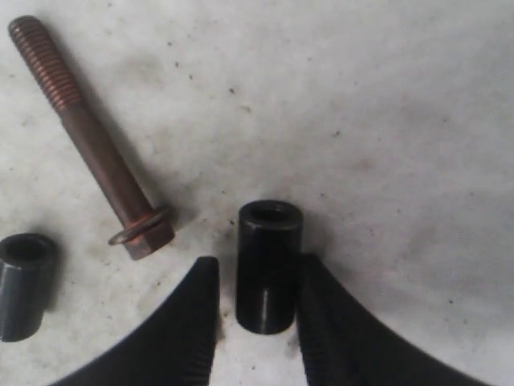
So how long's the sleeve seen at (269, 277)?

4 cm.

